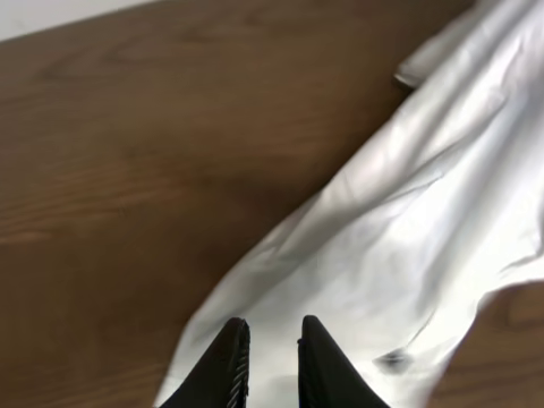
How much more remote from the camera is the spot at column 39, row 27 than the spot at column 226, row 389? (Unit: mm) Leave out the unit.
479
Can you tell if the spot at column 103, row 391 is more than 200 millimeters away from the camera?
yes
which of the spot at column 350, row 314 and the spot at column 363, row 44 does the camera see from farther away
spot at column 363, row 44
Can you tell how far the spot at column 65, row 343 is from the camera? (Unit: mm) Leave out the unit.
330
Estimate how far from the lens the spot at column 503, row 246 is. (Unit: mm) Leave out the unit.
352
